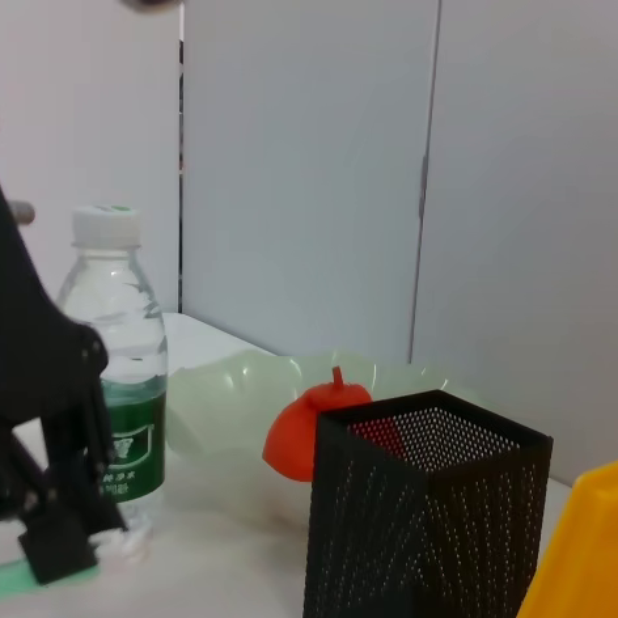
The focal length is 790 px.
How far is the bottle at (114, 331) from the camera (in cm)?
41.5
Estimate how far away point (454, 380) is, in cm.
61.7
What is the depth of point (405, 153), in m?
0.63
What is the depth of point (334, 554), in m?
0.33
